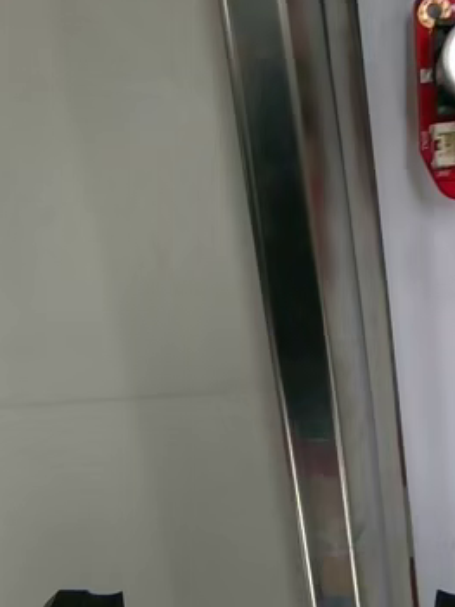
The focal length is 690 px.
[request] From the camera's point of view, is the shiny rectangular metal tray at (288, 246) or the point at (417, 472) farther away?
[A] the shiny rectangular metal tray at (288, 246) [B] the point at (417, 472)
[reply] B
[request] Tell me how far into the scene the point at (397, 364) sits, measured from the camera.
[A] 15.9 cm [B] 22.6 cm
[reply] A
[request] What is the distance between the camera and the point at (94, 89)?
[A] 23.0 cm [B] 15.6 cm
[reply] B
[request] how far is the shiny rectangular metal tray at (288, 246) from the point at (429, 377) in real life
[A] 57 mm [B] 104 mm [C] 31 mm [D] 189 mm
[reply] A
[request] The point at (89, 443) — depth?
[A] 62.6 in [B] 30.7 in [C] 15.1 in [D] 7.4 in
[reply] D
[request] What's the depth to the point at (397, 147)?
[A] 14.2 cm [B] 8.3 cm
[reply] A
